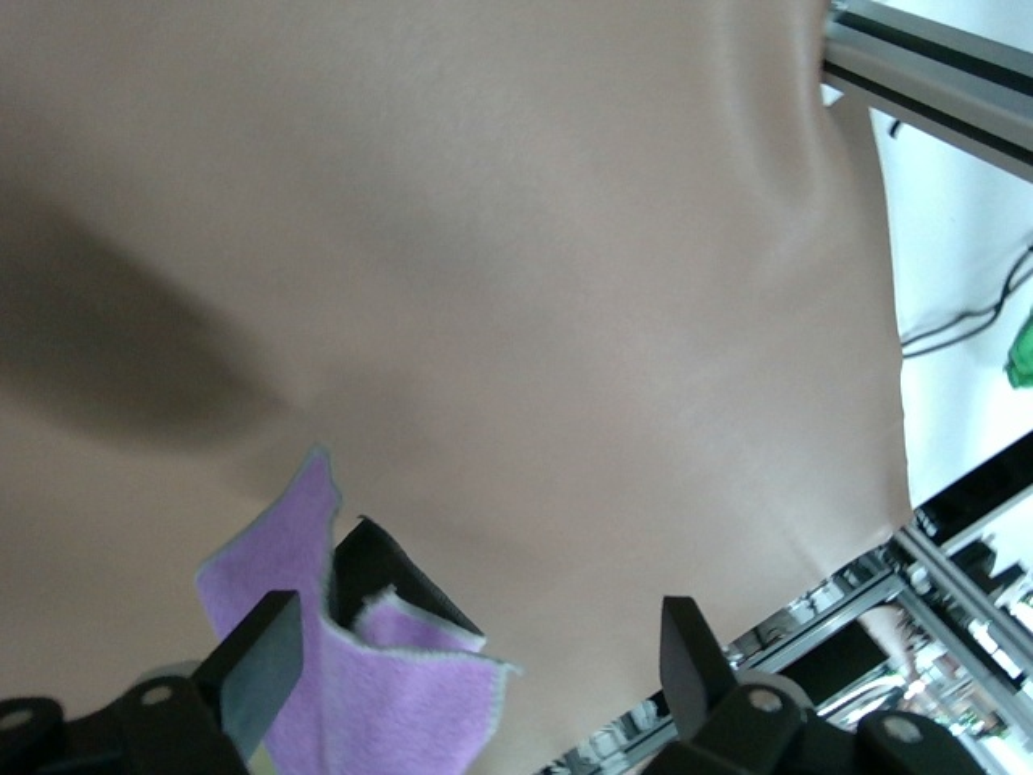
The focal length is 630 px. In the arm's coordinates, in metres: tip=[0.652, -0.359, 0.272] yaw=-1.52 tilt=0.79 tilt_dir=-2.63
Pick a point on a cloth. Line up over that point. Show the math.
Cloth: pixel (396, 695)
Going straight down, the gripper lands at: (297, 196)
Gap right in the picture: about -0.028 m, ignoring height (the point only appears right of the landing spot because of the viewpoint)
Gap up in the picture: about -0.075 m
Picture right, in the arm's axes = (cos(yaw), sin(yaw)) = (cos(-1.52), sin(-1.52)) = (0.051, -0.999)
Picture up, in the arm's axes = (-sin(yaw), cos(yaw)) = (0.999, 0.051)
Move = gap right * picture right + gap up * picture up = -0.028 * (0.051, -0.999) + (-0.075) * (0.999, 0.051) = (-0.076, 0.024) m
Target = tip + move = (0.652, -0.359) + (-0.076, 0.024) = (0.576, -0.335) m
Length of the move = sqrt((-0.076)^2 + 0.024^2) = 0.080 m
Lined up already (within 0.02 m)? 0.080 >= 0.02, so no
